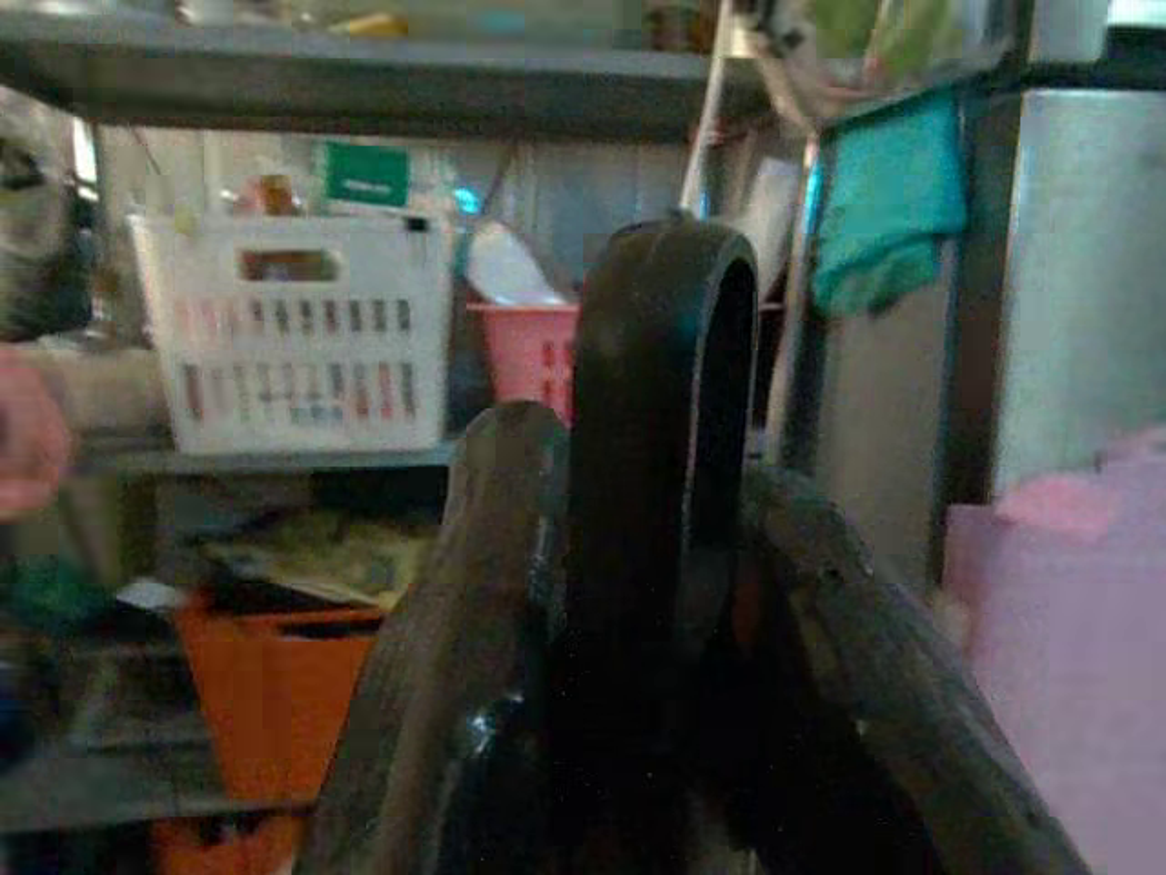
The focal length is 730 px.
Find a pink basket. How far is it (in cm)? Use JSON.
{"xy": [529, 338], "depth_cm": 64.7}
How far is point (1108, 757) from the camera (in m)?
0.557
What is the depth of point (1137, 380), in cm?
50.9
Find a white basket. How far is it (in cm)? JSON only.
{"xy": [330, 363], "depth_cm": 59.3}
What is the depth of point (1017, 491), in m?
0.506
